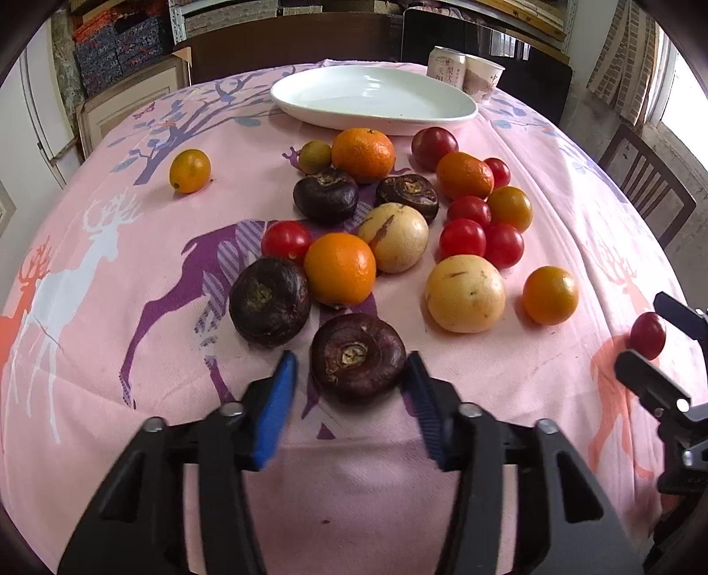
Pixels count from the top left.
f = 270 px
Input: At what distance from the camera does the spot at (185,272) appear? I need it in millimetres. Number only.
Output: 151
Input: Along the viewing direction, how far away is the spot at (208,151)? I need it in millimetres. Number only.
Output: 228
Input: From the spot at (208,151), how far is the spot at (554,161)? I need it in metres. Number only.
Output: 0.417
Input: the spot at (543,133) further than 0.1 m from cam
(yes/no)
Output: Yes.
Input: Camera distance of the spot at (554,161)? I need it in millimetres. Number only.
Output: 253
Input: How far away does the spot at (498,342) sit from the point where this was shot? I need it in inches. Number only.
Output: 5.2
